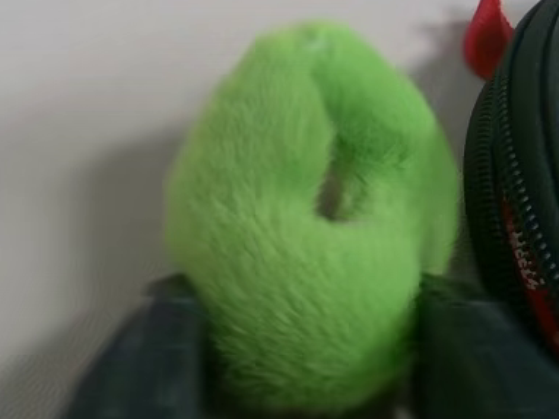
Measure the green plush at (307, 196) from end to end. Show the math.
Physical span ≈ 5.7 cm
Edge pixels: (245, 54), (391, 385)
Span in the image = sqrt((391 - 245)^2 + (385 - 54)^2) = 362 px
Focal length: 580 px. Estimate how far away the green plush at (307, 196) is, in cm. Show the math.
Distance = focal length * physical span / span in the image = 580 * 5.7 / 362 = 9.1 cm
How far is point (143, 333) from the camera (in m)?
0.073
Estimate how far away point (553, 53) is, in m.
0.105
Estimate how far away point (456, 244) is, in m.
0.111
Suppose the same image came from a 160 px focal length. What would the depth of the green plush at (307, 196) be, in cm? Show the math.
Distance = focal length * physical span / span in the image = 160 * 5.7 / 362 = 2.5 cm
